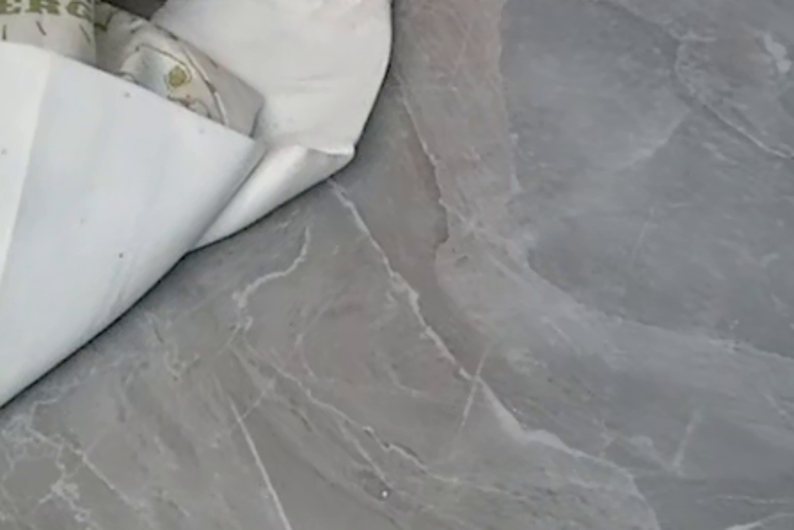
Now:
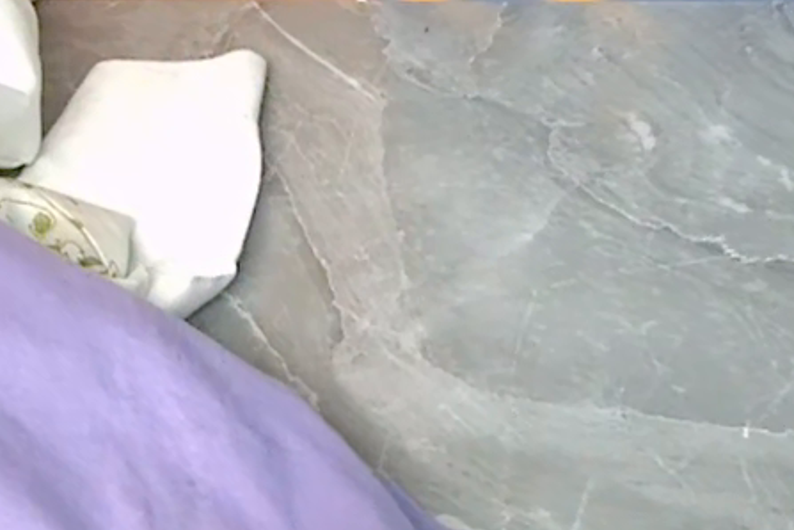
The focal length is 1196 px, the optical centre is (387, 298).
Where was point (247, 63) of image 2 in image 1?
out of view
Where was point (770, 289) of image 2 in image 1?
out of view
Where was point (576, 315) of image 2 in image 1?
[693, 239]
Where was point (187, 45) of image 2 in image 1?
out of view
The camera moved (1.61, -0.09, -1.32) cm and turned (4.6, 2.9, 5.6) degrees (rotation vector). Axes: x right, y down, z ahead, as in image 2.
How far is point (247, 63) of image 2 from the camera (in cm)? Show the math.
Match in image 1: out of view, so can't triangulate
Estimated depth ≈ 56.9 cm
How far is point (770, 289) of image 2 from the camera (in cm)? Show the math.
Match in image 1: out of view, so can't triangulate
Estimated depth ≈ 43.4 cm
